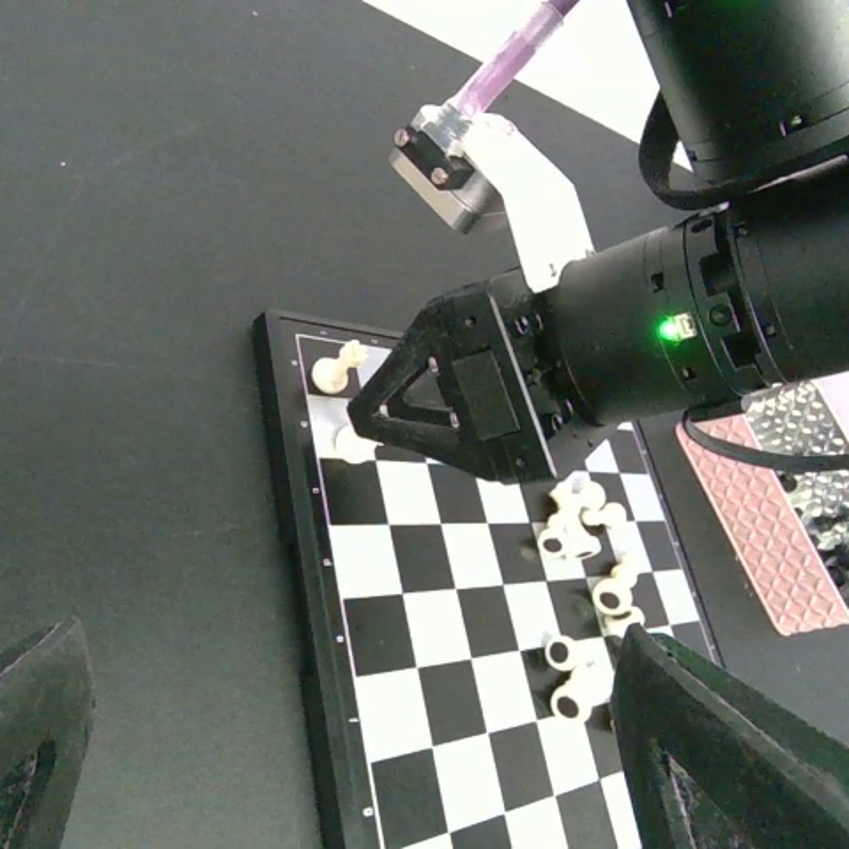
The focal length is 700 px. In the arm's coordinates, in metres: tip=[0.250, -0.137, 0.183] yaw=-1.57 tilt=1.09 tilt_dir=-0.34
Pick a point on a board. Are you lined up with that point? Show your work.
Board: pixel (432, 602)
Where the gripper would land if lowered straight down: (58, 763)
Offset right in the image: about 0.142 m
Offset up in the image: about 0.074 m
Image right, in the arm's axes = (cos(yaw), sin(yaw)) = (cos(-1.57), sin(-1.57)) = (0.001, -1.000)
Image up, in the arm's axes = (-sin(yaw), cos(yaw)) = (1.000, 0.001)
Move = offset right * image right + offset up * image up = 0.142 * (0.001, -1.000) + 0.074 * (1.000, 0.001) = (0.074, -0.142) m
Target = tip + move = (0.250, -0.137) + (0.074, -0.142) = (0.324, -0.279) m
Length of the move = sqrt(0.074^2 + (-0.142)^2) = 0.160 m
Lined up (within 0.02 m)? 0.160 >= 0.02, so no
